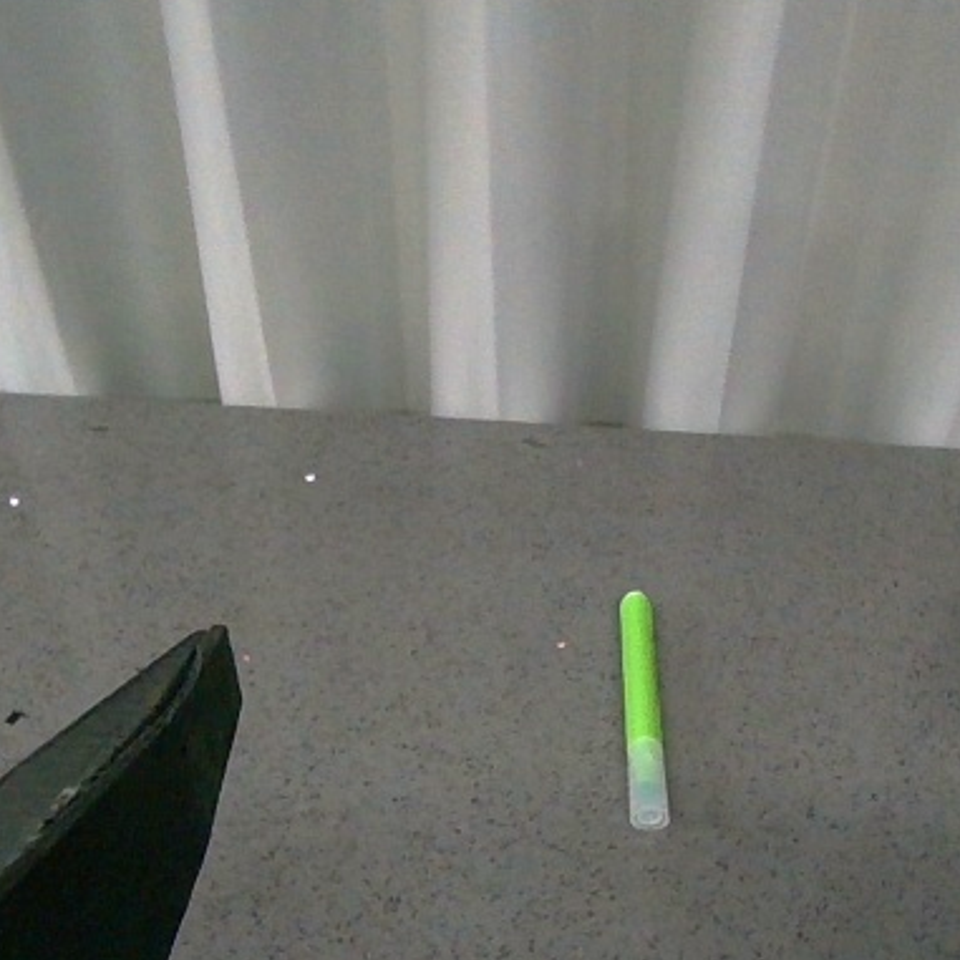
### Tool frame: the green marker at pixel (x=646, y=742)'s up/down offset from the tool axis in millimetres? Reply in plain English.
Just 251mm down.

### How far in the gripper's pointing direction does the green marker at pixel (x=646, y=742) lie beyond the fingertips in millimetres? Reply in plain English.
237mm or so.

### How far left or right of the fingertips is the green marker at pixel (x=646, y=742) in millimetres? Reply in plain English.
Something like 37mm right.

